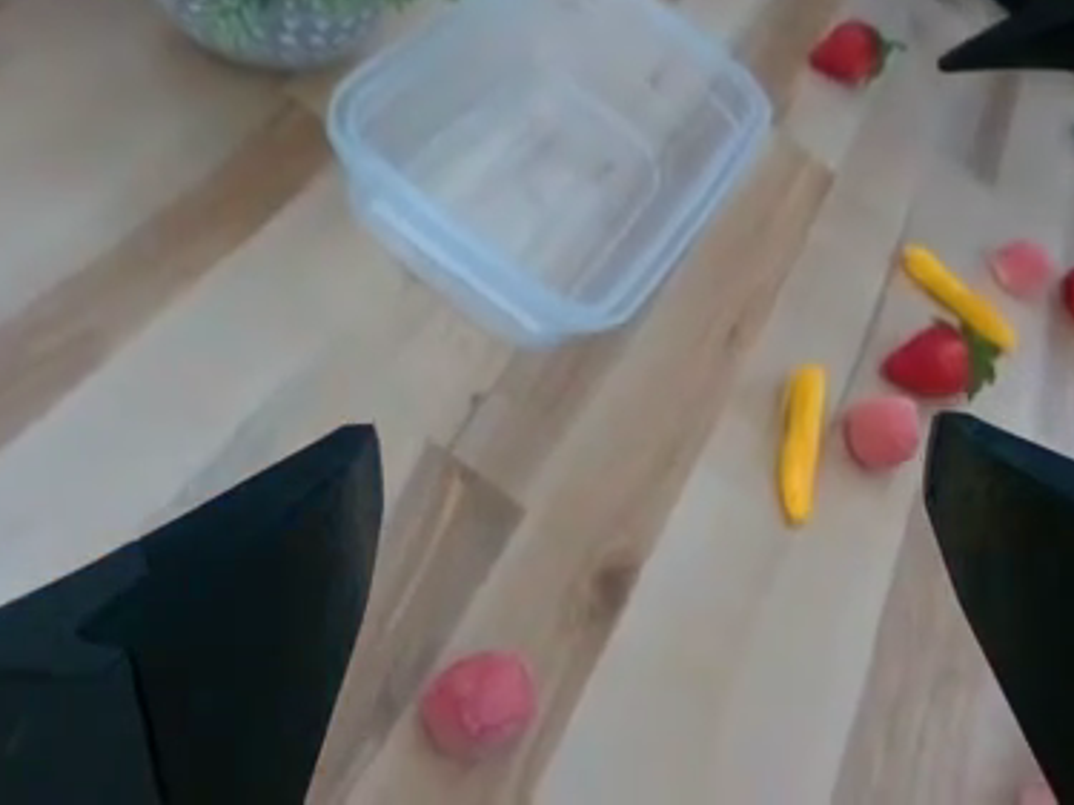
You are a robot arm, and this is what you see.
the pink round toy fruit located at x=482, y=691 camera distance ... 24.8 cm
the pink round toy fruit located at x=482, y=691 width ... 3.1 cm
